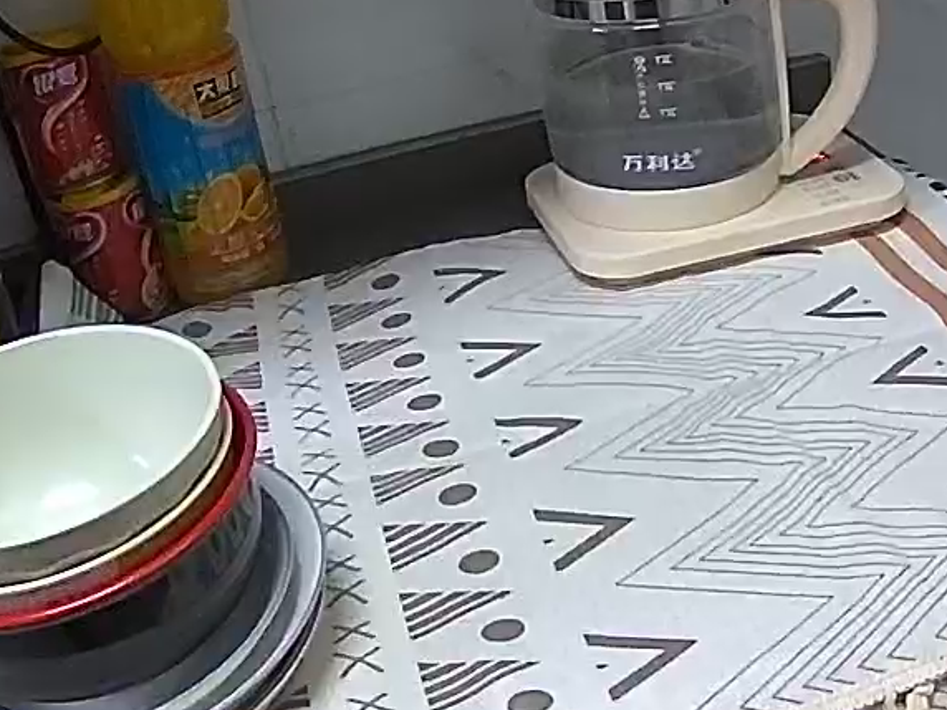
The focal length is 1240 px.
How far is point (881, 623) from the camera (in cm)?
45.6
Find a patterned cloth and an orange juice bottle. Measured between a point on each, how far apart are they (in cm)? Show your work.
Patterned cloth: pixel (633, 537), depth ~ 52.4 cm
Orange juice bottle: pixel (163, 7), depth ~ 66.7 cm
Difference in the image plane ~ 37.3 cm
Depth difference = 66.7 - 52.4 = 14.3 cm
Total distance = sqrt(difference in the image plane**2 + depth difference**2) = sqrt(37.3**2 + 14.3**2) = 39.9 cm
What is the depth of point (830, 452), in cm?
54.3
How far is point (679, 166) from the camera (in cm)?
67.1
